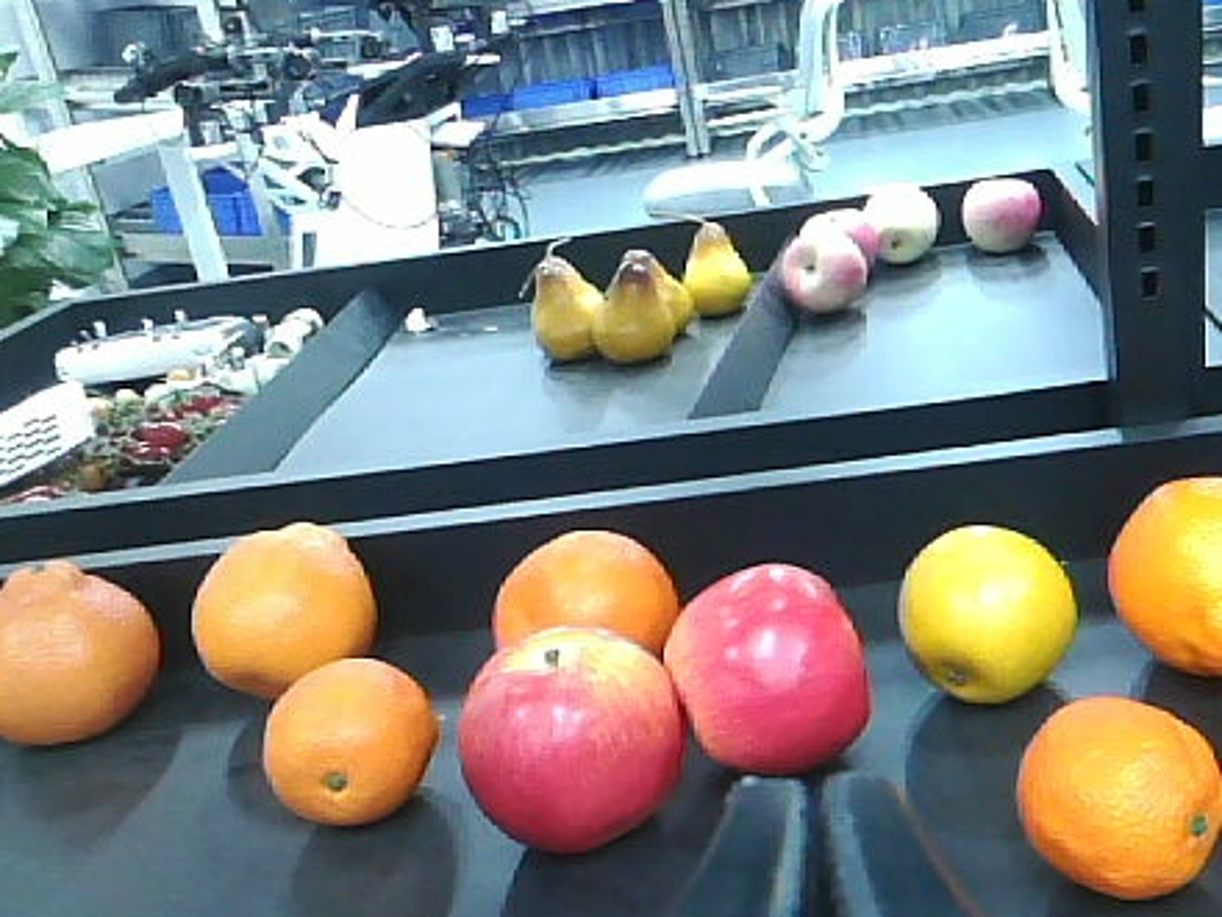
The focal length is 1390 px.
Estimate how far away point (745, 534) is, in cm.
81.9
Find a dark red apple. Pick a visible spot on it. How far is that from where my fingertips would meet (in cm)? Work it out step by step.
Where the fingertips would meet: pixel (813, 892), depth ≈ 12.0 cm
Dark red apple: pixel (767, 671), depth ≈ 58.7 cm
Forward = object depth − fingertip depth = 58.7 − 12.0 = 46.7 cm
Right of the fingertips ≈ -1.9 cm
Down from the fingertips ≈ 2.3 cm
Distance = √(forward² + right² + down²) = √(46.7² + (-1.9)² + 2.3²) = 46.8 cm
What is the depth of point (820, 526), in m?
0.82
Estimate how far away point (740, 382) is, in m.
1.13
